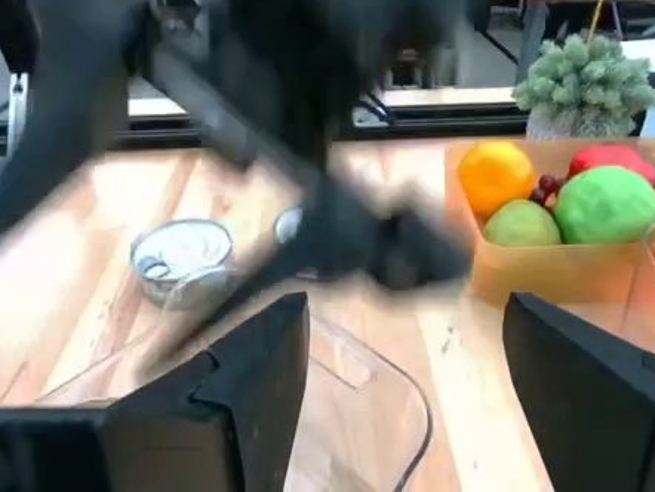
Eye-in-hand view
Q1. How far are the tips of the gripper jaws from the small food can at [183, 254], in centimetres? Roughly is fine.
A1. About 34 centimetres from the small food can at [183, 254].

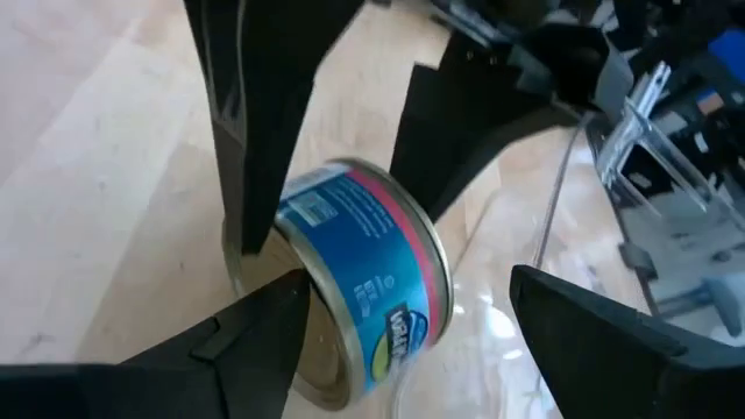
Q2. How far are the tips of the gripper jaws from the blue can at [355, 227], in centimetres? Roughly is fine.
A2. About 2 centimetres from the blue can at [355, 227].

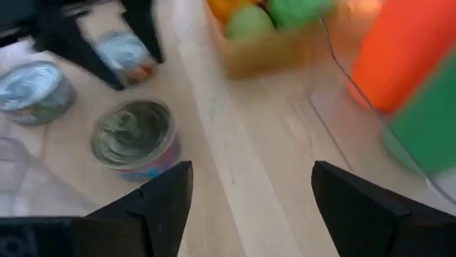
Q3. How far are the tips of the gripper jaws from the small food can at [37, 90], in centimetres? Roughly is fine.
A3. About 31 centimetres from the small food can at [37, 90].

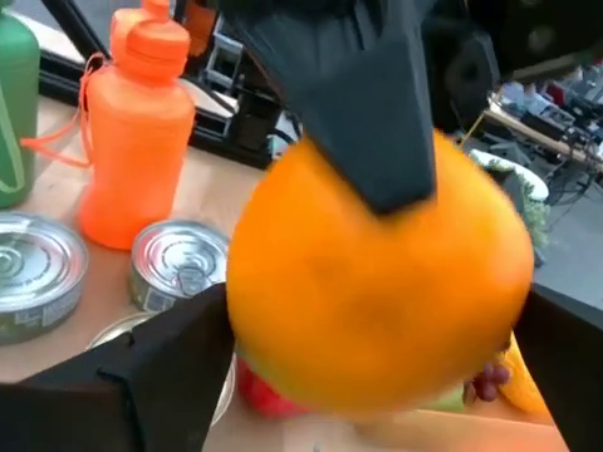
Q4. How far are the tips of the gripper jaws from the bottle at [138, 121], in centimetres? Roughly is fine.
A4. About 23 centimetres from the bottle at [138, 121].

